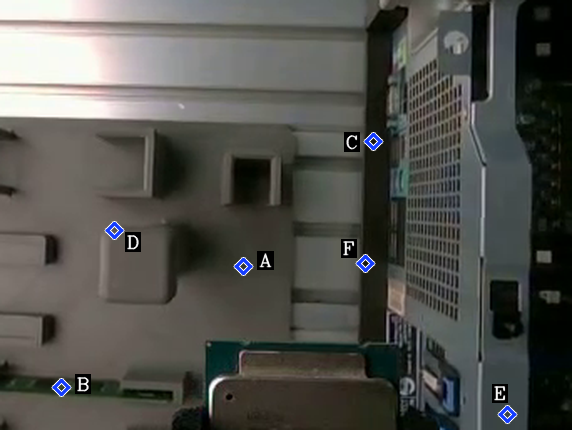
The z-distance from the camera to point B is thirty-eight centimetres.
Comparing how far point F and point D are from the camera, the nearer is point D.
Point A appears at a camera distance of forty centimetres.
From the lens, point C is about thirty-eight centimetres away.
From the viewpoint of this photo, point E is twenty-four centimetres away.
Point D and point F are seventeen centimetres apart.
